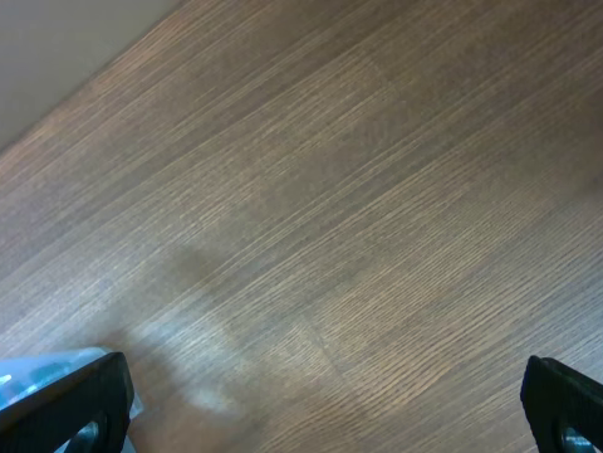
the spot at pixel (334, 181) distance from viewpoint	334mm
closer one (the spot at pixel (513, 378), the spot at pixel (222, 134))	the spot at pixel (513, 378)
estimated depth of the spot at pixel (1, 201)	394mm
the spot at pixel (364, 395) depth	312mm
